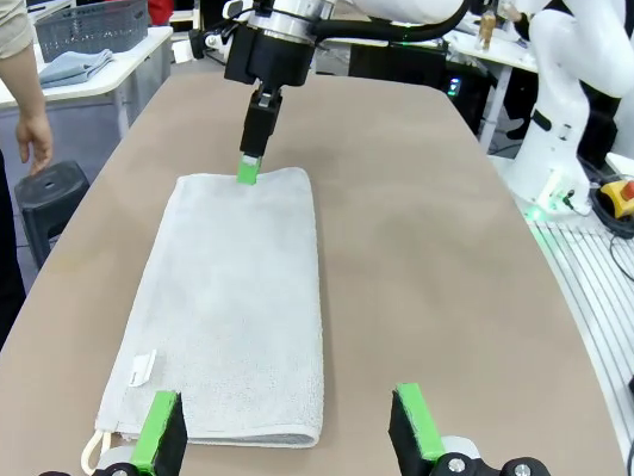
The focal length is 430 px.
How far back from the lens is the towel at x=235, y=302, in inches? around 16.1 in
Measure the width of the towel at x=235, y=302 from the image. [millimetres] around 180 mm
